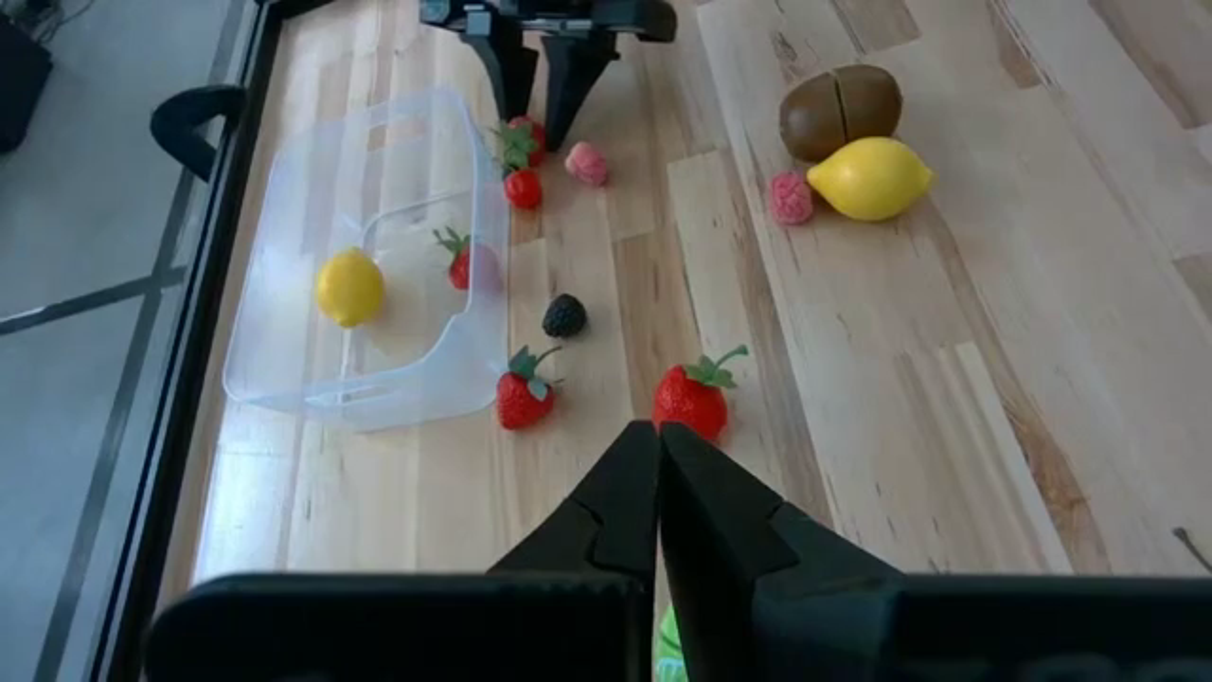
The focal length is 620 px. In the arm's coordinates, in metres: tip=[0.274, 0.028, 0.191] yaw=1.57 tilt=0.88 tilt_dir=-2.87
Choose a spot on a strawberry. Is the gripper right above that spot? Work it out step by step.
Strawberry: pixel (523, 391)
Where the gripper would land: (770, 582)
Gap right in the picture ≈ -0.118 m
Gap up in the picture ≈ 0.101 m
Picture right, in the arm's axes = (cos(yaw), sin(yaw)) = (cos(1.57), sin(1.57)) = (0.001, 1.000)
Picture up, in the arm's axes = (-sin(yaw), cos(yaw)) = (-1.000, 0.001)
Move = gap right · picture right + gap up · picture up = -0.118 · (0.001, 1.000) + 0.101 · (-1.000, 0.001) = (-0.101, -0.118) m
Target = tip + move = (0.274, 0.028) + (-0.101, -0.118) = (0.173, -0.090) m
Distance to move = √((-0.101)² + (-0.118)²) = 0.155 m
Lined up (within 0.02 m)? 0.155 ≥ 0.02, so no
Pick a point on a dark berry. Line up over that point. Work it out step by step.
Dark berry: pixel (565, 319)
Where the gripper would land: (770, 582)
Gap right in the picture ≈ -0.095 m
Gap up in the picture ≈ 0.143 m
Picture right, in the arm's axes = (cos(yaw), sin(yaw)) = (cos(1.57), sin(1.57)) = (0.001, 1.000)
Picture up, in the arm's axes = (-sin(yaw), cos(yaw)) = (-1.000, 0.001)
Move = gap right · picture right + gap up · picture up = -0.095 · (0.001, 1.000) + 0.143 · (-1.000, 0.001) = (-0.143, -0.095) m
Target = tip + move = (0.274, 0.028) + (-0.143, -0.095) = (0.131, -0.067) m
Distance to move = √((-0.143)² + (-0.095)²) = 0.172 m
Lined up before moving (within 0.02 m)? 0.172 ≥ 0.02, so no
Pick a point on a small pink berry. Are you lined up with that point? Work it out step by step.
Small pink berry: pixel (788, 188)
Where the gripper would land: (770, 582)
Gap right in the picture ≈ 0.037 m
Gap up in the picture ≈ 0.203 m
Picture right, in the arm's axes = (cos(yaw), sin(yaw)) = (cos(1.57), sin(1.57)) = (0.001, 1.000)
Picture up, in the arm's axes = (-sin(yaw), cos(yaw)) = (-1.000, 0.001)
Move = gap right · picture right + gap up · picture up = 0.037 · (0.001, 1.000) + 0.203 · (-1.000, 0.001) = (-0.203, 0.037) m
Target = tip + move = (0.274, 0.028) + (-0.203, 0.037) = (0.071, 0.065) m
Distance to move = √((-0.203)² + 0.037²) = 0.206 m
Lined up (within 0.02 m)? 0.206 ≥ 0.02, so no
